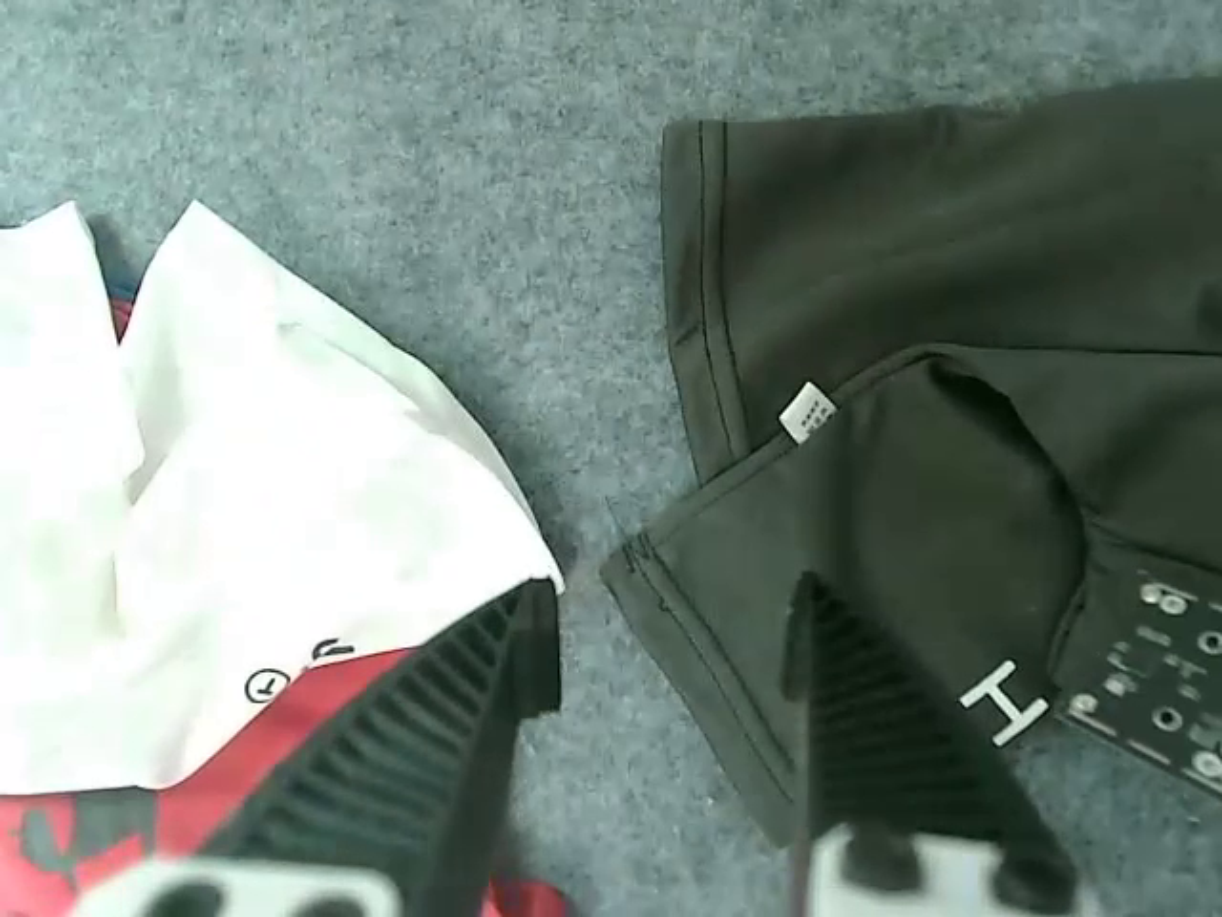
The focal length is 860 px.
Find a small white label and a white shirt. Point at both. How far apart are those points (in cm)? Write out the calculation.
Small white label: at (812, 409), depth ≈ 25.9 cm
White shirt: at (251, 497), depth ≈ 22.6 cm
Offset across the image ≈ 15.7 cm
Depth offset = 25.9 − 22.6 = 3.3 cm
Total distance = √(offset across the image² + depth offset²) = √(15.7² + 3.3²) = 16.0 cm
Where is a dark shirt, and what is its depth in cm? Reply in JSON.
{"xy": [917, 213], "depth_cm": 25.8}
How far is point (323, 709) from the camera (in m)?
0.248
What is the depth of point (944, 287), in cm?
25.6
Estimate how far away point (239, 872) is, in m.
0.076
